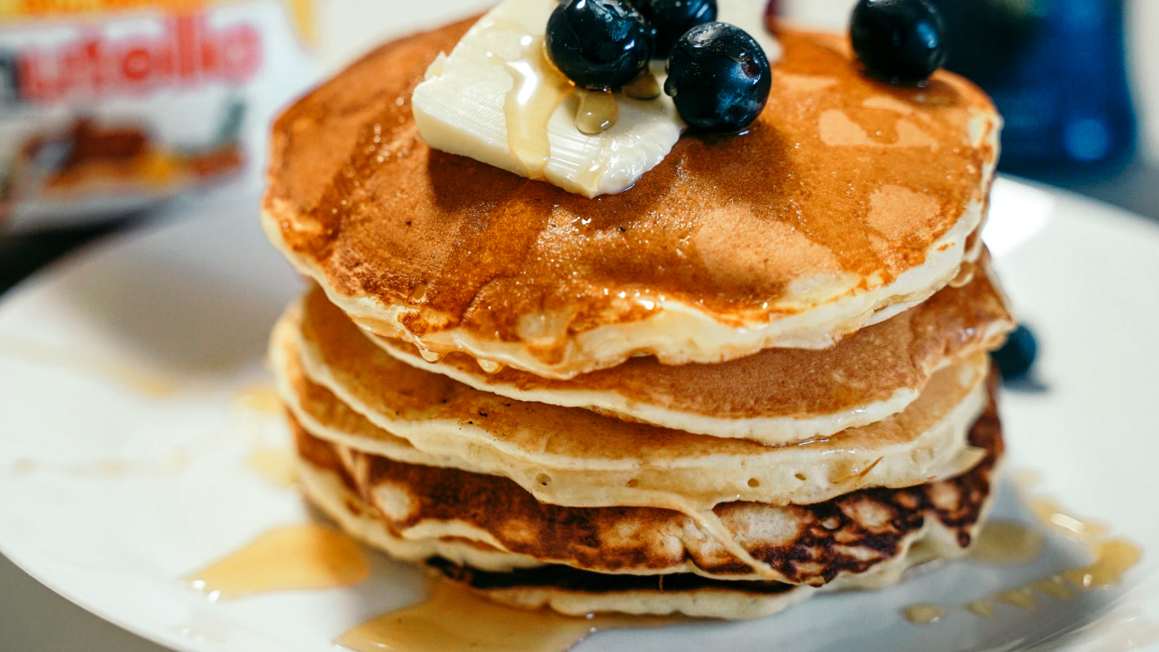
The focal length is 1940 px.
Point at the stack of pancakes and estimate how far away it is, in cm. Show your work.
Pixel: (650, 346)
Edges: (275, 335), (990, 346)
Size in the image = √((990 − 275)² + (346 − 335)²) = 715 px
Physical size ≈ 10.4 cm
Distance from the camera = focal length × physical size / size in the image = 1940 × 10.4 / 715 = 28.2 cm
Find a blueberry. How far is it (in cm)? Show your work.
Pixel: (718, 78)
Edges: (705, 23), (729, 131)
Size in the image = √((729 − 705)² + (131 − 23)²) = 111 px
Physical size ≈ 1.6 cm
Distance from the camera = focal length × physical size / size in the image = 1940 × 1.6 / 111 = 28.0 cm
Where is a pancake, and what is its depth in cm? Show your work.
Pixel: (648, 244)
Edges: (267, 233), (983, 205)
Size in the image = √((983 − 267)² + (233 − 205)²) = 717 px
Physical size ≈ 10.2 cm
Distance from the camera = focal length × physical size / size in the image = 1940 × 10.2 / 717 = 27.6 cm
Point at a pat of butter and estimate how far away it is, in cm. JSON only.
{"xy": [549, 106], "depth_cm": 28.4}
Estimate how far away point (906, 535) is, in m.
0.288
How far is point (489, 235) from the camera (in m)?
0.278
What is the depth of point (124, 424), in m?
0.338
